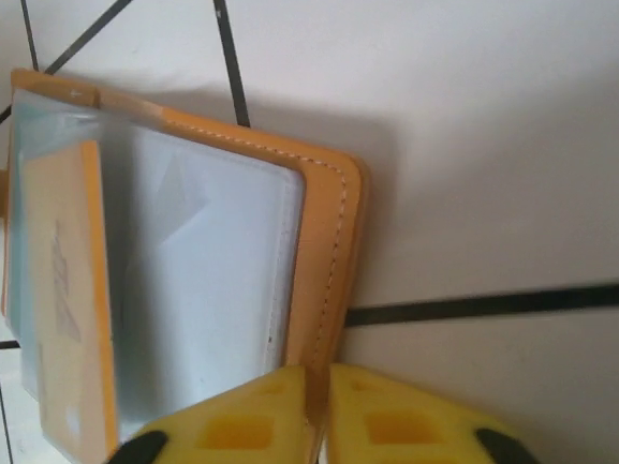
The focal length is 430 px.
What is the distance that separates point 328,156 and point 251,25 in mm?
41

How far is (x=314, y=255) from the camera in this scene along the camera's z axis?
0.277 feet

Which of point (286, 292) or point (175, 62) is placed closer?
point (286, 292)

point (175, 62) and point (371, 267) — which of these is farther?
point (175, 62)

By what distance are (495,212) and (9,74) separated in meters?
0.200

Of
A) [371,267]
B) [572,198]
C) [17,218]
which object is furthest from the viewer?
[17,218]

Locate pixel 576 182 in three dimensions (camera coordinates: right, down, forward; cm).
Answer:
(4.0, -0.7, 6.3)

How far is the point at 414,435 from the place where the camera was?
7.0 centimetres

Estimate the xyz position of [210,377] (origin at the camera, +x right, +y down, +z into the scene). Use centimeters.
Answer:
(-2.4, 3.5, 10.1)

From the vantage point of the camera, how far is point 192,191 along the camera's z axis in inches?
3.81

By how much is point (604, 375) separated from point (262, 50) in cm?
9.0

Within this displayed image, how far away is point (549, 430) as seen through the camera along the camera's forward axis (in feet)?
0.223

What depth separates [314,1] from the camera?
87 millimetres

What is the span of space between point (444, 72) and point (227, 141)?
0.159 feet

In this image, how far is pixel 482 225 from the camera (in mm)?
72

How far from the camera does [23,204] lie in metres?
0.133

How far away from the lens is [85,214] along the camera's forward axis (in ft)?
0.343

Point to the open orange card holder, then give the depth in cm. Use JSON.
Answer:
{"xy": [181, 269], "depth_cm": 10.2}
